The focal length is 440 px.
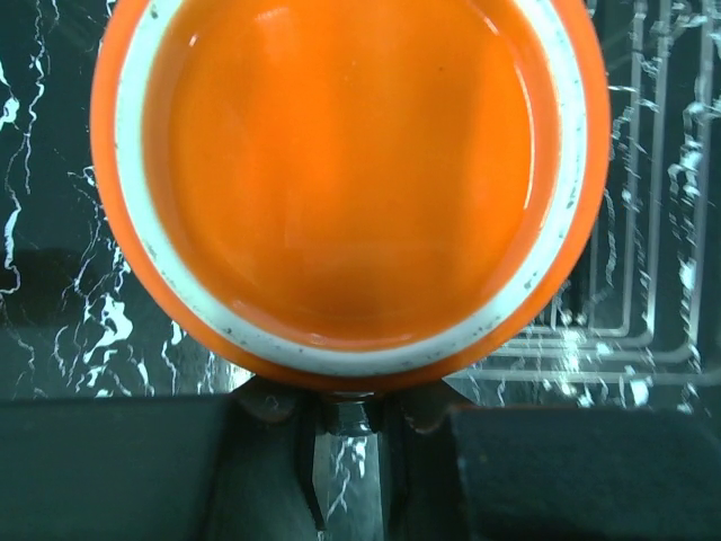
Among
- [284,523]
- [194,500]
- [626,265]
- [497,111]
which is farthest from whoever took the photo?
[626,265]

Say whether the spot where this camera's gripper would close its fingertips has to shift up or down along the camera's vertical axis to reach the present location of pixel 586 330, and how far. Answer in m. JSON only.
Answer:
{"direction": "down", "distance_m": 0.028}

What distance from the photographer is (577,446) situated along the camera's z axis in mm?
32

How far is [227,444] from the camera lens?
0.043 m

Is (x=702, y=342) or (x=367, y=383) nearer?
(x=367, y=383)

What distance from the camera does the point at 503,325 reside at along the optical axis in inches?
3.50

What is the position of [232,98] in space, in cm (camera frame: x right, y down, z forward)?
(-2.7, -3.7, 9.2)

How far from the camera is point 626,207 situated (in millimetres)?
369

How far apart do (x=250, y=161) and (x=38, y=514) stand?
7.8cm

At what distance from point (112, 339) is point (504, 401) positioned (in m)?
0.328

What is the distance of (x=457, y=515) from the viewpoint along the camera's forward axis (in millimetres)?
50

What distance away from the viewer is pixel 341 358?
0.286ft

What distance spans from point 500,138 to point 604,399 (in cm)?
35.1

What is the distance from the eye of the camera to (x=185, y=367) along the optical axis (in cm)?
35.9

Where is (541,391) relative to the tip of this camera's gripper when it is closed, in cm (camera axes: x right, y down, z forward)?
(15.2, 7.9, 21.6)

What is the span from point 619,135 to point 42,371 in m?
0.520

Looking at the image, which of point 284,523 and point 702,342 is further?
point 702,342

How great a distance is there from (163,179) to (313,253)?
0.034 meters

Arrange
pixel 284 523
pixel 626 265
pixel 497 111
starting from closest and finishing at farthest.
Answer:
pixel 284 523, pixel 497 111, pixel 626 265

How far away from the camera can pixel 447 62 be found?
0.303 ft

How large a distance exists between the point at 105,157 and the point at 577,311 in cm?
37.0

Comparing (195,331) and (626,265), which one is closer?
(195,331)

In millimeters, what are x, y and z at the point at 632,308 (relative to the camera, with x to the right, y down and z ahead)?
(229, 28, 368)

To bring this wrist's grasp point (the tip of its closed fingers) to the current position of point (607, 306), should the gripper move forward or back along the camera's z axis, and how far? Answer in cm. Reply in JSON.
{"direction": "forward", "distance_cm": 21.9}

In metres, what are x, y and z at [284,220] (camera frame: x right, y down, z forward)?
(-0.017, -0.012, 0.097)

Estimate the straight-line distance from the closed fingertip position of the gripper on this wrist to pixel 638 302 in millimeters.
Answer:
322

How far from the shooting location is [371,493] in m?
0.361
